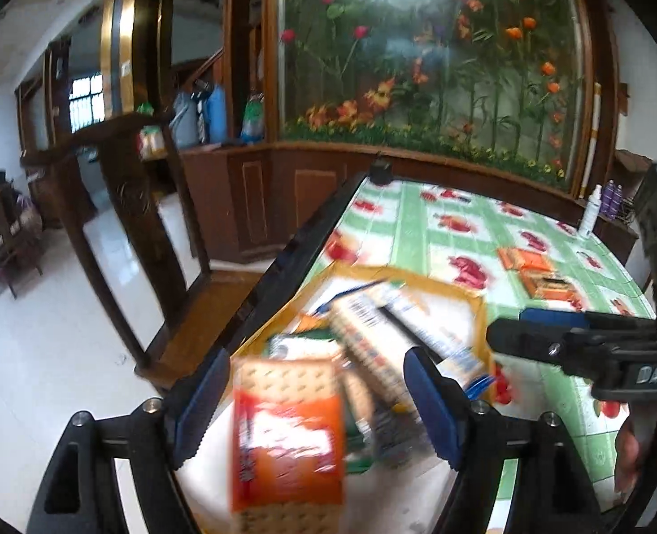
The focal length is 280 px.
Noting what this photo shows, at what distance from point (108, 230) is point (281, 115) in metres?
2.234

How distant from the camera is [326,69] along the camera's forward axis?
1142 millimetres

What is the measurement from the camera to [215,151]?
1263 millimetres

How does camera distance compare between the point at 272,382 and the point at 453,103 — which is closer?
the point at 272,382

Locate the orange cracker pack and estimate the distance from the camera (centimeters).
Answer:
(287, 445), 11.1 centimeters

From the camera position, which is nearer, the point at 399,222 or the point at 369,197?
the point at 399,222

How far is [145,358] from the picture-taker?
473mm

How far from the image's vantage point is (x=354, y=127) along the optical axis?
126.9 cm

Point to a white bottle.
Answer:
(587, 209)

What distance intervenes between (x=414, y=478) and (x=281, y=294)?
0.230m

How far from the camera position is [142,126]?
1.449 ft

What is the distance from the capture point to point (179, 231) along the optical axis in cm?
171.2

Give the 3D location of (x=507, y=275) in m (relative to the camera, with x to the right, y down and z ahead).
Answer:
(0.287, 0.010, 0.374)

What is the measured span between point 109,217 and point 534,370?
3.616m

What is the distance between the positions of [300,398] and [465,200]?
680 mm

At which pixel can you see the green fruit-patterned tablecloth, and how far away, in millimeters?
(431, 234), 468 millimeters

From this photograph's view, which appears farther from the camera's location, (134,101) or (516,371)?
(134,101)

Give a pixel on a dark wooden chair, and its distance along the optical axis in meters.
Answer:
(138, 251), 0.476 meters

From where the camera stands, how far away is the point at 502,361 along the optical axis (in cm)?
24.0

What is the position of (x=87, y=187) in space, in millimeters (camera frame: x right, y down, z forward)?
(-3189, -1115, 2512)

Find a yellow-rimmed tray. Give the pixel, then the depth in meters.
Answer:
(477, 313), 0.264 meters

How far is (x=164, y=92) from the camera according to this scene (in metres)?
1.425
